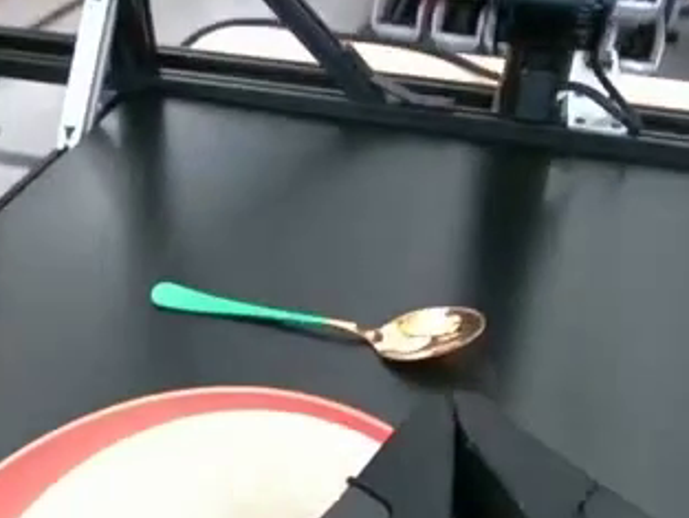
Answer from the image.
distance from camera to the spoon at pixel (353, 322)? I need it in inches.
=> 17.0 inches
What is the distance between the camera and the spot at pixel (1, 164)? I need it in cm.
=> 210.5 centimetres
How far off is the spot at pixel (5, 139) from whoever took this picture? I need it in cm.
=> 221.0 centimetres
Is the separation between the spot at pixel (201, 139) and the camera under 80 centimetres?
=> Yes
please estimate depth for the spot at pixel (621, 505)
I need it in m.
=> 0.067 metres
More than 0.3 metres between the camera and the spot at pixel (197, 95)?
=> Yes
